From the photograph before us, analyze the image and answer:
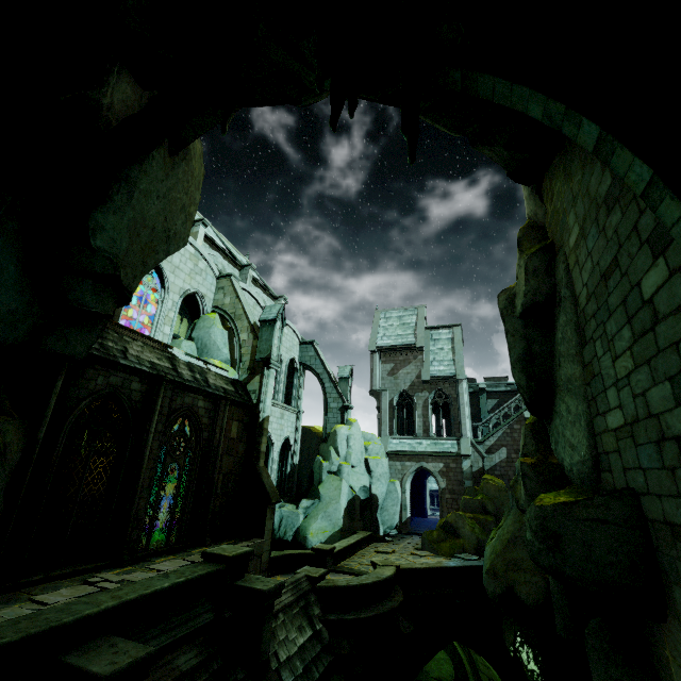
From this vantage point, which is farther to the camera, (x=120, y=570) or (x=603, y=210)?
(x=120, y=570)

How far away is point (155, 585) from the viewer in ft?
21.5

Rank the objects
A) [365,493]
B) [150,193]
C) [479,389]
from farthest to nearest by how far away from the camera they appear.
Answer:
[479,389]
[365,493]
[150,193]

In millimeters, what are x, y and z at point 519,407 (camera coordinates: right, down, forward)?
(16274, 6036, 30906)

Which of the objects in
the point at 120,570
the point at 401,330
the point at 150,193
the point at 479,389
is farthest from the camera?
the point at 401,330

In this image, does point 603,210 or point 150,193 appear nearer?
point 603,210

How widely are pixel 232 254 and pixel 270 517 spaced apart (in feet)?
74.6

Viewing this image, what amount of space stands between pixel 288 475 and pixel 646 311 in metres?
26.2

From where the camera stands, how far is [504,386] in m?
31.9

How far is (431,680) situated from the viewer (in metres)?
17.7

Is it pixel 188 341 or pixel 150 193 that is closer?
pixel 150 193

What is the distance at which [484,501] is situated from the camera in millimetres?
23359

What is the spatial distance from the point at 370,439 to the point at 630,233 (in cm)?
2457

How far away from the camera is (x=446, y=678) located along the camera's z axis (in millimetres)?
17047

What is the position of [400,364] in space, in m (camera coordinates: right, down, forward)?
(5.85, 2.33, 33.16)

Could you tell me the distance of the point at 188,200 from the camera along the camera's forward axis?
1033 cm

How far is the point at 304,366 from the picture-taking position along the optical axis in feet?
100

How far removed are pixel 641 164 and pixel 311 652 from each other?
42.3 feet

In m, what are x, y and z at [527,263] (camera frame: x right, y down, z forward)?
(6.31, -2.61, 11.50)

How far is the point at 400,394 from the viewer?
106 ft

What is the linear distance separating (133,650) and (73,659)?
0.75 metres

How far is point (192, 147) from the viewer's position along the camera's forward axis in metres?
9.68

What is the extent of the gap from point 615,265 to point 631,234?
0.88 metres
